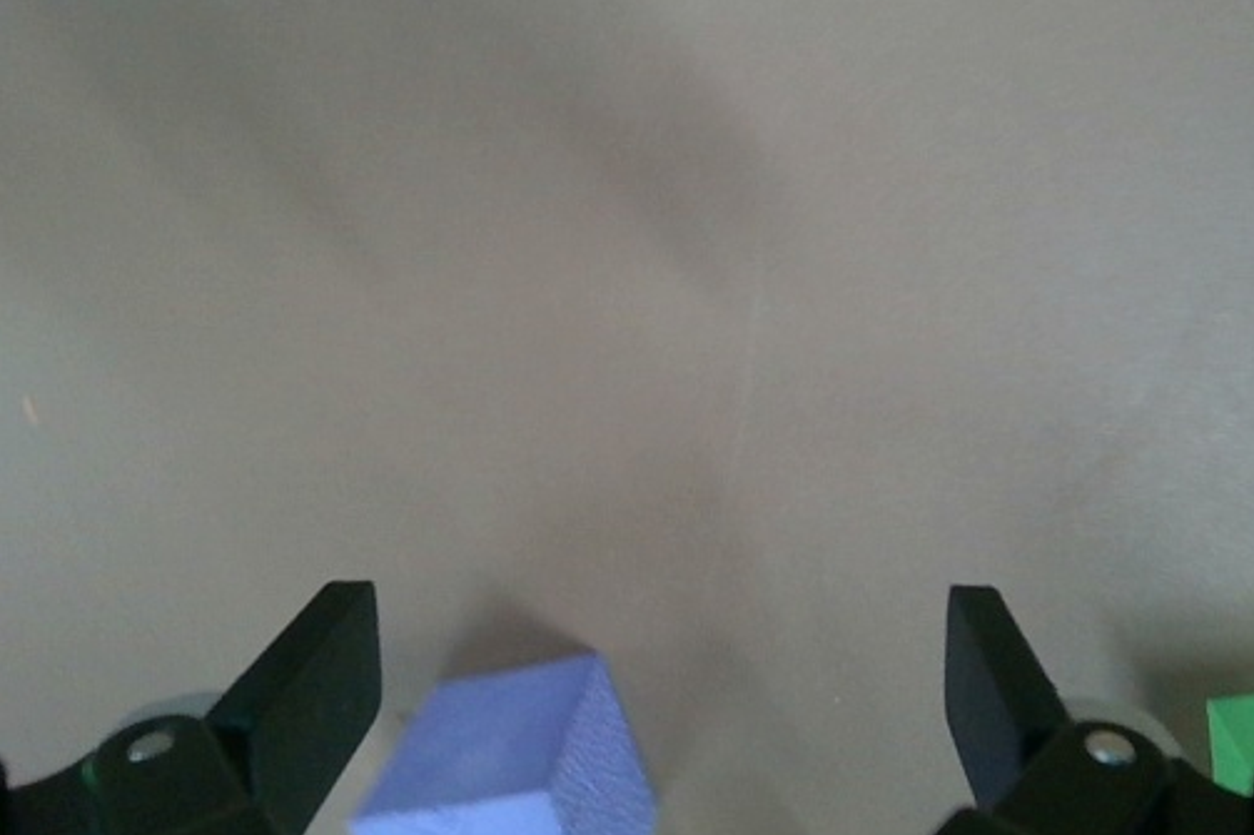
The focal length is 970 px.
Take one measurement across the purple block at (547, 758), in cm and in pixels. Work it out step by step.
Real span ≈ 7.5 cm
Opposite edges: (392, 758), (639, 758)
Span in pixels = 639 - 392 = 247 px
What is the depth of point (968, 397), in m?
0.276
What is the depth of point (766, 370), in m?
0.281
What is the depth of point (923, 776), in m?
0.304
